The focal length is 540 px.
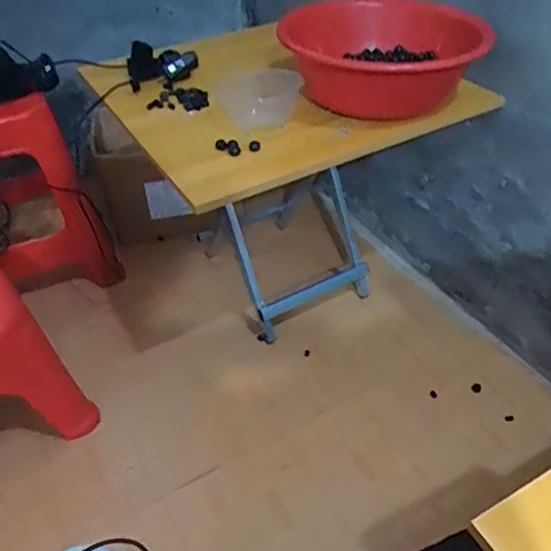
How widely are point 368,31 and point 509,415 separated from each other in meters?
0.780

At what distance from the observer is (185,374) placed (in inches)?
45.94

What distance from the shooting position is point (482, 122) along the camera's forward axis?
1.046 meters

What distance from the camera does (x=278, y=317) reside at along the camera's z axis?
1239 mm

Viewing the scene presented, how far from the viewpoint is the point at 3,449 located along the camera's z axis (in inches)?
38.73

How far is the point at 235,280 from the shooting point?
4.715 ft

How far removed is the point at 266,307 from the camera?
1194mm

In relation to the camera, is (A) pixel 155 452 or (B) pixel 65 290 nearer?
(A) pixel 155 452

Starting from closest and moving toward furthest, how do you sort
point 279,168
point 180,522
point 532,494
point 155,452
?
point 532,494 → point 279,168 → point 180,522 → point 155,452

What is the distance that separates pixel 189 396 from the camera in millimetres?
1124

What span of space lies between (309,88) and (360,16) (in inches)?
9.13

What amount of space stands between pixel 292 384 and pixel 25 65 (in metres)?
0.850

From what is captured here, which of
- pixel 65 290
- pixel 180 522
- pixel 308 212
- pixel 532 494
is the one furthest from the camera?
pixel 308 212

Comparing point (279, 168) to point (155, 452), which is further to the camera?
point (155, 452)

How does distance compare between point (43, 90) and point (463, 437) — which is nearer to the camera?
point (463, 437)

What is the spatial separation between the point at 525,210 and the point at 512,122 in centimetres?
16.6

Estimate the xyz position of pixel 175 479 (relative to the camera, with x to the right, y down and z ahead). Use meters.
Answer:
(-0.180, 0.366, 0.978)

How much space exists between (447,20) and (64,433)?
99.5 centimetres

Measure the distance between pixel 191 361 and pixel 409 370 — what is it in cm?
46.9

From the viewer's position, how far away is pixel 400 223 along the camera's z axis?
1.386m

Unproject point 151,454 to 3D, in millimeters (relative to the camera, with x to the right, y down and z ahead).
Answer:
(-231, 336, 1019)

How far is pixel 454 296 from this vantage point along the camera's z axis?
1284 millimetres

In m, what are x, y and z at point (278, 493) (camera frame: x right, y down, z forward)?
(0.006, 0.376, 0.936)
